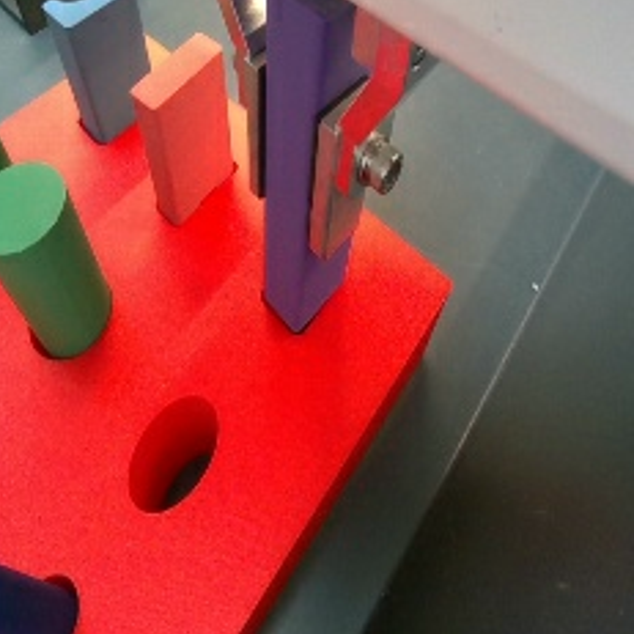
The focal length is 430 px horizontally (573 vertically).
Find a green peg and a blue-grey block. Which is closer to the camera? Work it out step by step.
Green peg: pixel (26, 223), depth ≈ 14.1 cm
Blue-grey block: pixel (100, 45), depth ≈ 20.5 cm
Comparison: 14.1 < 20.5
Answer: green peg
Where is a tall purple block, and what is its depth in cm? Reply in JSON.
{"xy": [311, 28], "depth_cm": 10.4}
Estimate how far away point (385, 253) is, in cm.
19.8
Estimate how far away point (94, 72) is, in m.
0.208
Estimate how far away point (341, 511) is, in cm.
19.5
